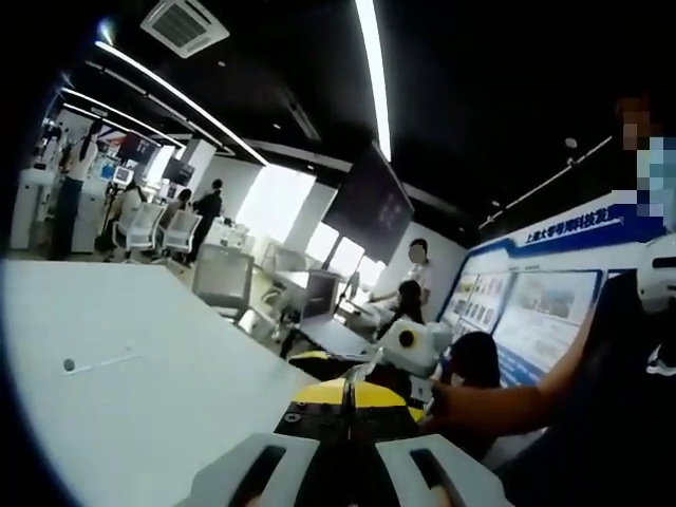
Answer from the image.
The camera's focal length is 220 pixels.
Query: Out of point column 281, row 176 and point column 440, row 111, which is closer in?
A. point column 281, row 176
B. point column 440, row 111
Result: B
Query: Point column 181, row 165 vs point column 462, row 100: how much deeper into the scene is the first?
A. 5.6 feet
B. 3.0 feet
Result: B
Query: Which of point column 461, row 307 and point column 310, row 303 is at the greater distance from the camera?
A. point column 461, row 307
B. point column 310, row 303
Result: A
Query: Find the depth of point column 211, row 315.
A. 2.5 feet
B. 1.6 feet
Result: A
